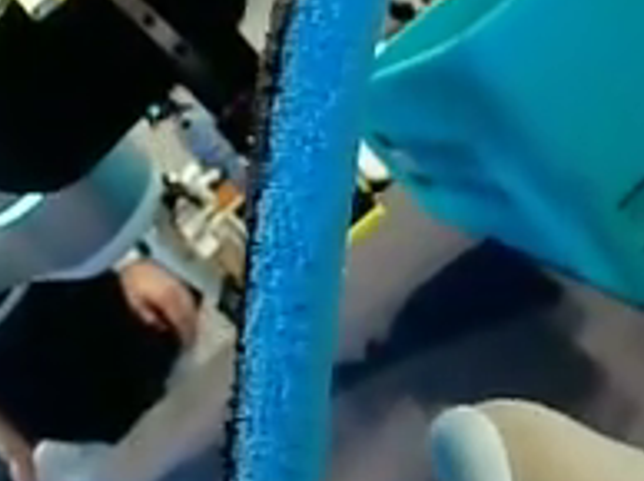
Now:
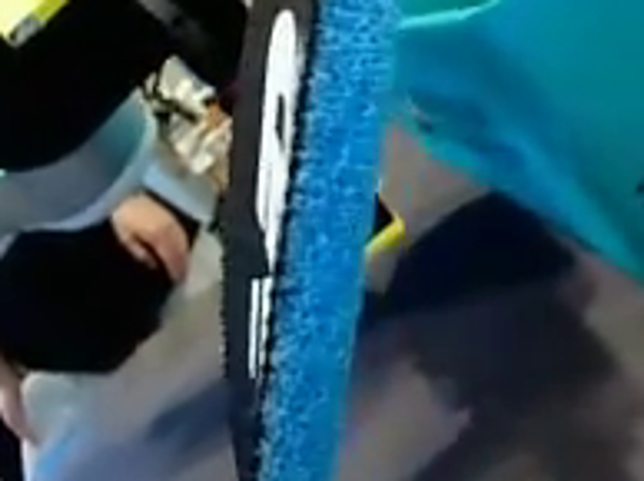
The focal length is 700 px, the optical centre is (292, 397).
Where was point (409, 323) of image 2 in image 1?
[406, 366]
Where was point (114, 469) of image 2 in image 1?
out of view
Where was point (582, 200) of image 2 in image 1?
[567, 226]
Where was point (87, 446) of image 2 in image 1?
out of view
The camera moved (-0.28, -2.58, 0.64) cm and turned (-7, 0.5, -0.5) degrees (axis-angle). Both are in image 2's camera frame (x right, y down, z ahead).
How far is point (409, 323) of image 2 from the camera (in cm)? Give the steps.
Same point in image 1: (406, 366)
Lens distortion: small
Corrected for the turn = (406, 366) rotated by (7, -0.5, 0.5) degrees = (402, 281)
Shift in y = 281 - 323 = -42 px
Pixels from centre = 281 - 397 = -116 px
Depth = (focal length × move down - pixels from centre × move ahead) / shift = (700 × (-2.58) - (-116) × 0.64) / (-42) = (-1806 - (-74.24)) / (-42) = -1731.76 / (-42) = 41.2 cm
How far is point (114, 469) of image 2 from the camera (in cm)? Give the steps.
Same point in image 1: out of view, so can't triangulate
Depth by eye ≈ 66.7 cm
